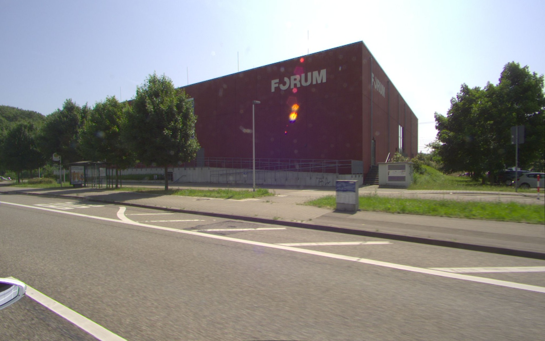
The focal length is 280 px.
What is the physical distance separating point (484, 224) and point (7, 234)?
1291cm

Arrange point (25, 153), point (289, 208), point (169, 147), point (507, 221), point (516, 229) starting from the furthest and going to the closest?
1. point (25, 153)
2. point (169, 147)
3. point (289, 208)
4. point (507, 221)
5. point (516, 229)

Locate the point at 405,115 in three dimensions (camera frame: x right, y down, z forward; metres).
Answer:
(21.47, -9.41, 45.21)

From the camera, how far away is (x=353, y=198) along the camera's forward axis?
33.9ft

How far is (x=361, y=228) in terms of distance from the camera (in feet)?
25.5

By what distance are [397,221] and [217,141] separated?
91.7 feet

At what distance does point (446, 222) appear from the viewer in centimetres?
813

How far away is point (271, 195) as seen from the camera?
53.9 feet

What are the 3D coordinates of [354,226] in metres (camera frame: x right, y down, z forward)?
(2.31, 1.40, 7.93)

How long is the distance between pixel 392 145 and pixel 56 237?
36.2 metres

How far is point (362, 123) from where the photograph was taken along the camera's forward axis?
24.4m

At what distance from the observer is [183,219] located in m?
10.1

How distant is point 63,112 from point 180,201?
22.6 m

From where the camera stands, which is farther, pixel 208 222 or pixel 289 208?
pixel 289 208

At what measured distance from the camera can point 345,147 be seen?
2522 cm

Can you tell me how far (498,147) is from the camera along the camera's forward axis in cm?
2043

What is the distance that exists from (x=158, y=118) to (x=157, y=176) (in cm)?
1895

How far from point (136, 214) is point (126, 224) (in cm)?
272

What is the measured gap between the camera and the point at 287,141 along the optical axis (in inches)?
1120

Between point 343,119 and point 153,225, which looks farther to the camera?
point 343,119

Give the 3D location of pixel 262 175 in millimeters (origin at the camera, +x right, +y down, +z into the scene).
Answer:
(-1081, -64, 28251)

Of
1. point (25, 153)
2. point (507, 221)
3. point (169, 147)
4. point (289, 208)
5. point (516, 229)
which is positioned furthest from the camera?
point (25, 153)

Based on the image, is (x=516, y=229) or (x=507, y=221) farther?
(x=507, y=221)
